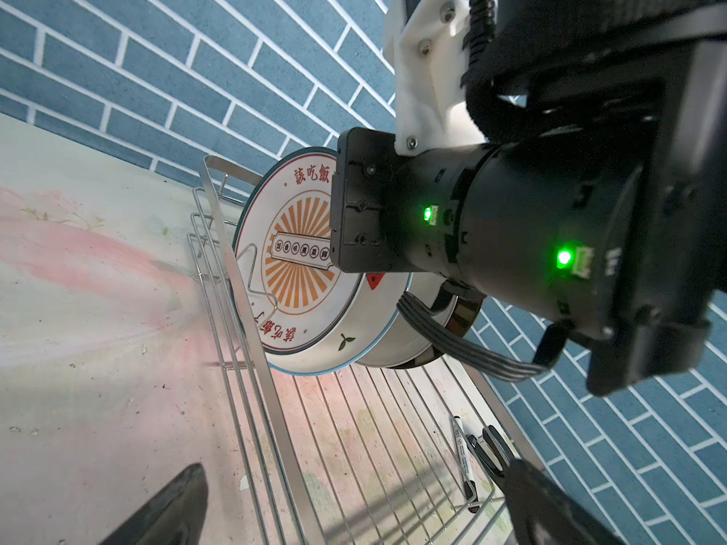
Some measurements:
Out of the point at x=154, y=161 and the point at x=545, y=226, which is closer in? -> The point at x=545, y=226
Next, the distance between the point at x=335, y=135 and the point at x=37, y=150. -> 38.7 cm
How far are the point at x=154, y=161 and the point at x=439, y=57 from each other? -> 46.0 cm
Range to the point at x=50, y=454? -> 17.5 cm
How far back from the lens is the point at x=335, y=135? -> 55.4 cm
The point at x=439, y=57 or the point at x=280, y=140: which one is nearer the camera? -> The point at x=439, y=57
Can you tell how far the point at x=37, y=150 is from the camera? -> 33.2 cm
